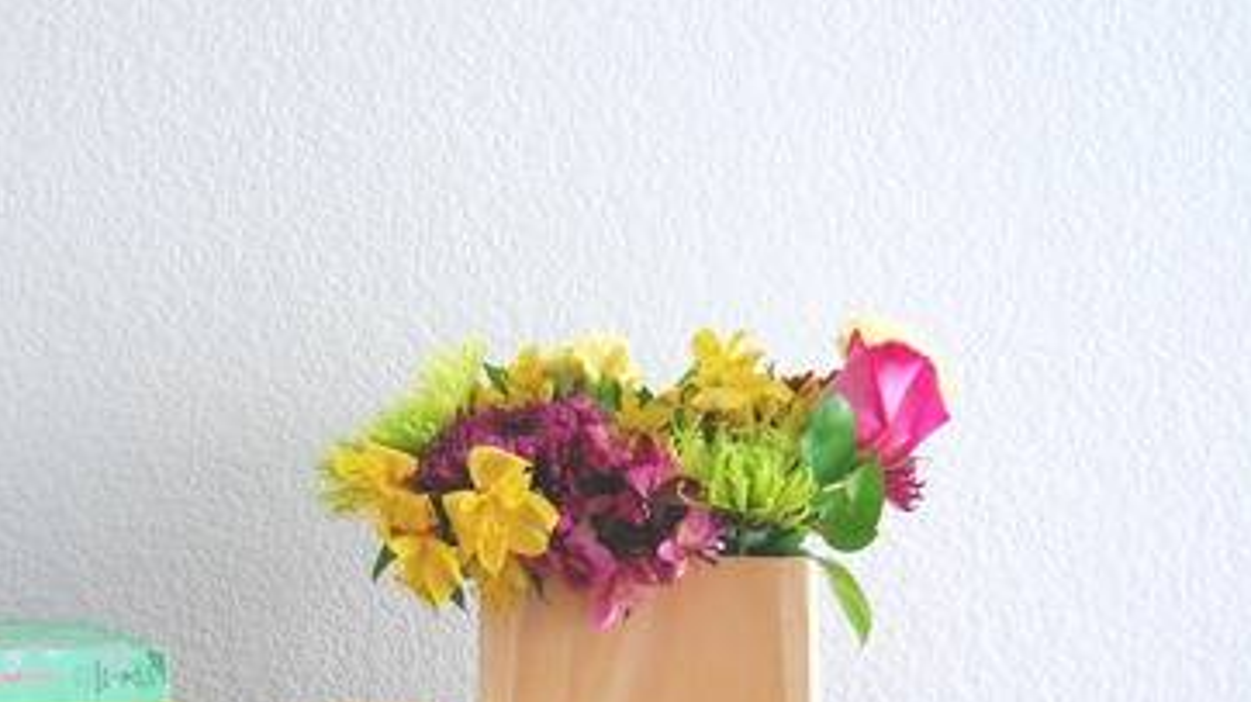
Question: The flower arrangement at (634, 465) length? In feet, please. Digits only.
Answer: 1.0

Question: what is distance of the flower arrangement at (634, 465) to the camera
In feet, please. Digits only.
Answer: 4.8

